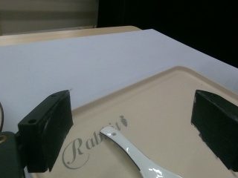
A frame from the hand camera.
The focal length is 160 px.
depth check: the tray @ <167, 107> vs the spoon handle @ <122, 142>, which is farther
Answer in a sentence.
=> That's the tray.
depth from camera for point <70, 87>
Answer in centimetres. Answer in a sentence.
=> Its depth is about 26.7 cm.
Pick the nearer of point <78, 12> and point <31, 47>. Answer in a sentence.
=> Point <31, 47> is closer to the camera.
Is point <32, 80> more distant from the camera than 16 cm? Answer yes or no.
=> Yes.
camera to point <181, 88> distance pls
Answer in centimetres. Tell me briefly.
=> Roughly 33.5 cm from the viewpoint.
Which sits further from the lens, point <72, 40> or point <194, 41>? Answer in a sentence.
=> That would be point <194, 41>.
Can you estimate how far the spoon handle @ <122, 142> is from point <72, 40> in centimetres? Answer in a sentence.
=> They're about 31.0 cm apart.
